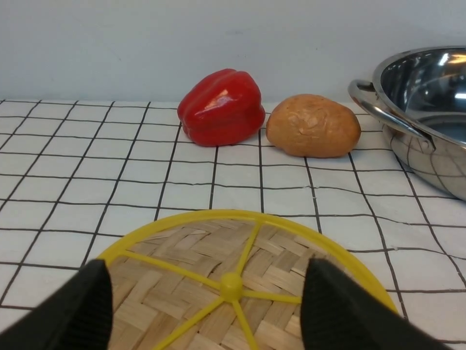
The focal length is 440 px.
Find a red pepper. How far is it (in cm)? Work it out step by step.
Location: (222, 108)
Opposite edges: (182, 125), (261, 93)
Apparent size = √((261 - 182)² + (125 - 93)²) = 85 px
Actual size ≈ 9.0 cm
Depth = focal length · actual size / apparent size = 440 · 9.0 / 85 = 46.6 cm
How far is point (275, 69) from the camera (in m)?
0.554
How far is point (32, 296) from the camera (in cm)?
31.8
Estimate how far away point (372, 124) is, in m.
0.518
